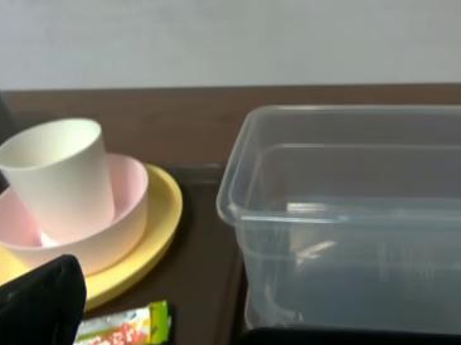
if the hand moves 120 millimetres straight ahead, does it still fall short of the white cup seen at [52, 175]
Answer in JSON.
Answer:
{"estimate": true}
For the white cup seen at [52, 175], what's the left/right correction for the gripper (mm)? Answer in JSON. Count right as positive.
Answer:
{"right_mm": -163}
